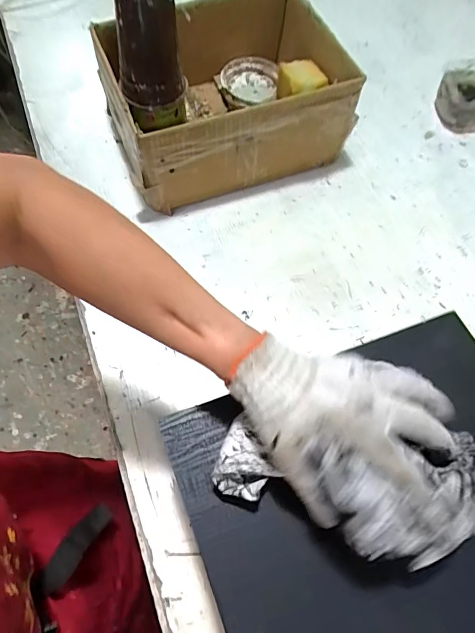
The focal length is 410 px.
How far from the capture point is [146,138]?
51.0 cm

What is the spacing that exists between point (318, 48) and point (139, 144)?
305 mm

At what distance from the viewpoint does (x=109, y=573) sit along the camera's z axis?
1.416 ft

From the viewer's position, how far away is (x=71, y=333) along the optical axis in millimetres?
1454

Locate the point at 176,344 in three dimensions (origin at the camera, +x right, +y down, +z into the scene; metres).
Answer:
(-0.044, 0.021, 0.288)

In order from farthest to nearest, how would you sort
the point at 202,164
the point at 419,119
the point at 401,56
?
the point at 401,56, the point at 419,119, the point at 202,164

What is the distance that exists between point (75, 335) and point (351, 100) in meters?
1.179

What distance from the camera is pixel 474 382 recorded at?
0.378m

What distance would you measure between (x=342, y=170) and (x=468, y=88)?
25.5 cm

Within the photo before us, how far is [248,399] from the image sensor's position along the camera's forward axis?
10.76 inches

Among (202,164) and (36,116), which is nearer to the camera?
(202,164)

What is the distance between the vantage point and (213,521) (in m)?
0.289

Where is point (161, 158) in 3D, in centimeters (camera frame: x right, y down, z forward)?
(-9.8, -19.8, 53.4)

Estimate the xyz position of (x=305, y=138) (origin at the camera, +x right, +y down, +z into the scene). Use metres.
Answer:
(0.092, -0.244, 0.605)

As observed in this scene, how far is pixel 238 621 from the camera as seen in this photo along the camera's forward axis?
0.876 ft

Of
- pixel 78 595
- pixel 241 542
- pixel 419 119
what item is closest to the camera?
pixel 241 542

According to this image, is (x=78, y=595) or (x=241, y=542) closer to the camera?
(x=241, y=542)

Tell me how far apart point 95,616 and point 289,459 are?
271 millimetres

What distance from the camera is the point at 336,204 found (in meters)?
0.638

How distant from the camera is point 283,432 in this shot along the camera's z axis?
25.9cm

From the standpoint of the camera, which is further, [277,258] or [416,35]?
[416,35]

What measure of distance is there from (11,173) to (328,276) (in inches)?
16.62

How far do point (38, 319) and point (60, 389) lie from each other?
30.0 centimetres
